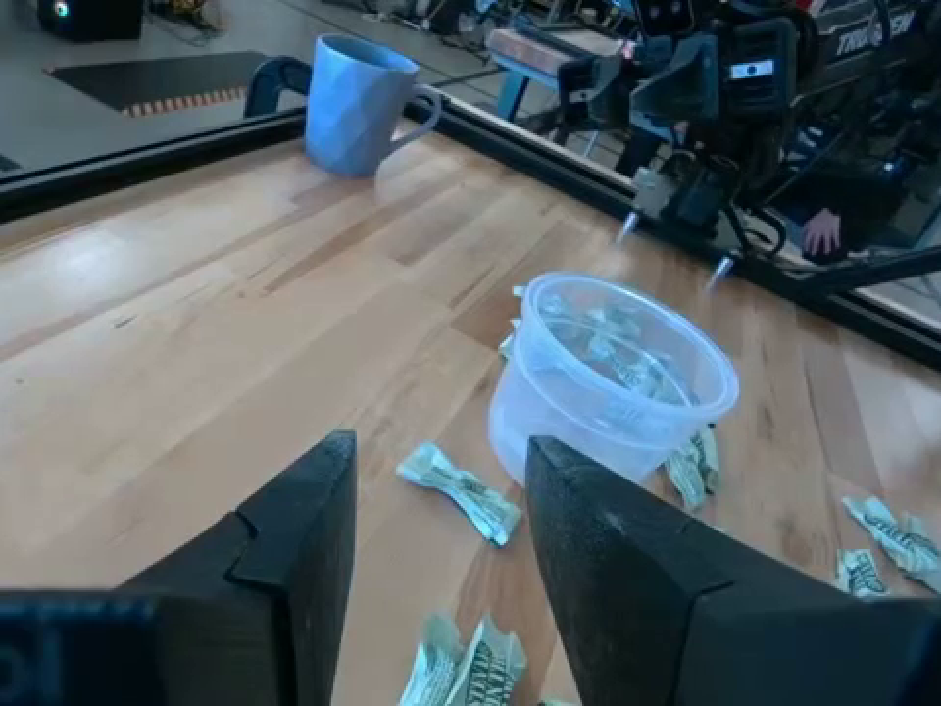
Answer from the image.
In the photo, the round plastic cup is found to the right of the gripper.
